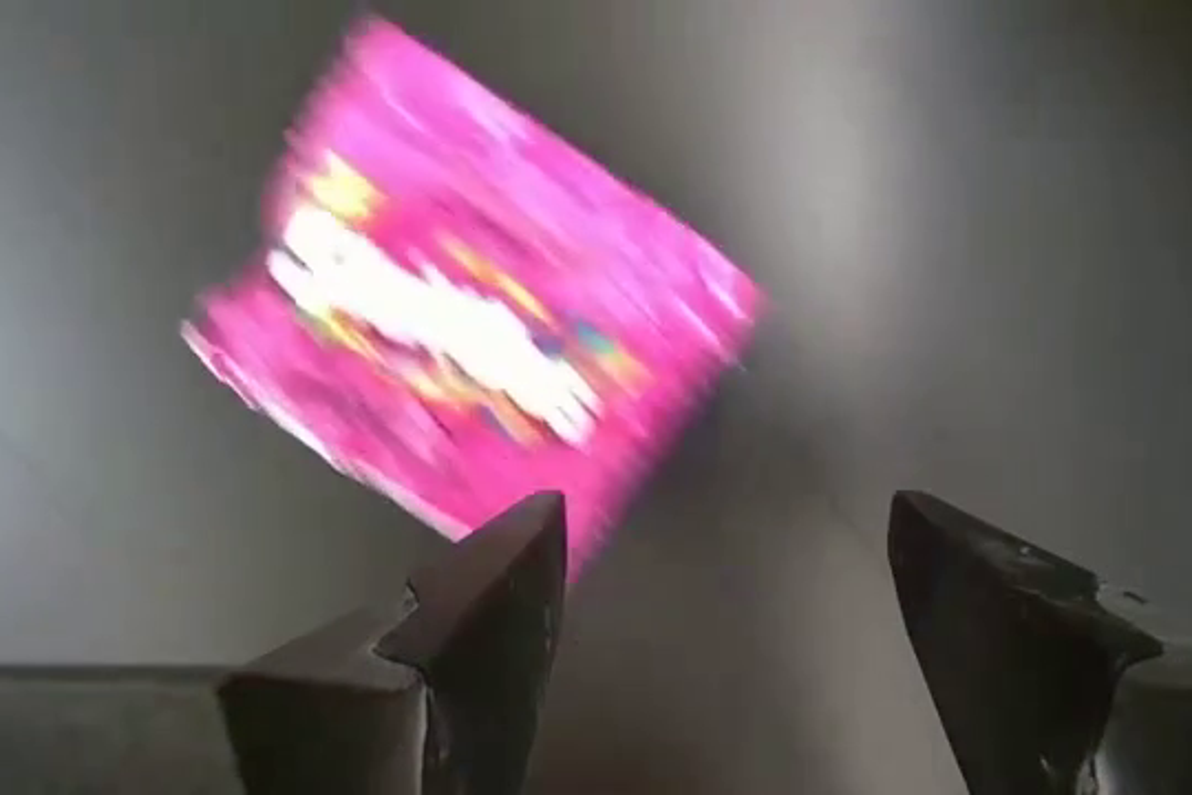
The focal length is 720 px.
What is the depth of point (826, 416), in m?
0.137
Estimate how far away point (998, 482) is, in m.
0.139
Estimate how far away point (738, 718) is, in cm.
14.7
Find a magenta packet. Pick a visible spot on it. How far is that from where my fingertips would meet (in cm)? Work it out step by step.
Where the fingertips would meet: at (730, 525), depth: about 10.9 cm
Magenta packet: at (480, 323), depth: about 12.9 cm
Ahead = object depth - fingertip depth = 12.9 - 10.9 = 2.0 cm
Right of the fingertips: about -4.3 cm
Down from the fingertips: about -3.3 cm
Straight-line distance = sqrt(ahead^2 + right^2 + down^2) = sqrt(2.0^2 + (-4.3)^2 + (-3.3)^2) = 5.8 cm
